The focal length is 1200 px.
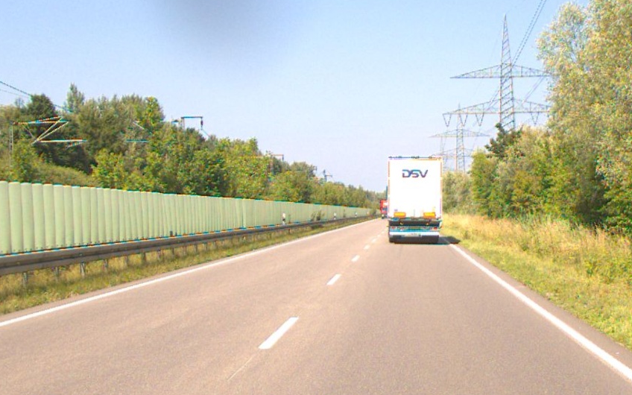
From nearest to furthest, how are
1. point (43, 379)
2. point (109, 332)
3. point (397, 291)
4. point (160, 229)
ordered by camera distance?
1. point (43, 379)
2. point (109, 332)
3. point (397, 291)
4. point (160, 229)

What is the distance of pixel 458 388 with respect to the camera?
10.5 meters

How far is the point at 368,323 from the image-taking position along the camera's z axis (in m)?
16.6

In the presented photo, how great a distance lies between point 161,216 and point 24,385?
78.5ft

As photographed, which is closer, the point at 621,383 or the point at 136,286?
the point at 621,383

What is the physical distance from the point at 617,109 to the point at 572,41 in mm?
2948

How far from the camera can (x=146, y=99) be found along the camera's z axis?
4829cm

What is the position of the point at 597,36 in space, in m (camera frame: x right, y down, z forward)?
(10.34, -5.63, 43.57)

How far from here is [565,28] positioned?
43.9m

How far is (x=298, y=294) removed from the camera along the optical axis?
22471 millimetres

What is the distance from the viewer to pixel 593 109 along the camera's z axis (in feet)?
142

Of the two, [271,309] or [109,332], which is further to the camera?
[271,309]

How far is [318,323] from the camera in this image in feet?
54.8

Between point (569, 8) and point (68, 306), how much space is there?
94.3ft

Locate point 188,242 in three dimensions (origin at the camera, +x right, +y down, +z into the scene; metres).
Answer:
(-3.87, 1.30, 37.15)

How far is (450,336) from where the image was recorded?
1498 cm

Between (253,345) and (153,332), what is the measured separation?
219cm

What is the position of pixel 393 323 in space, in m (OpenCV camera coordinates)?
(1.08, 1.67, 16.71)

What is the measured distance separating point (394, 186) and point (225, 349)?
42.2 metres

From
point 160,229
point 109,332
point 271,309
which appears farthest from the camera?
point 160,229

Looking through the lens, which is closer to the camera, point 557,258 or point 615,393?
point 615,393

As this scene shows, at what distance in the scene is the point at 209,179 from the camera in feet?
195

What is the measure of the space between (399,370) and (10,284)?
39.8ft
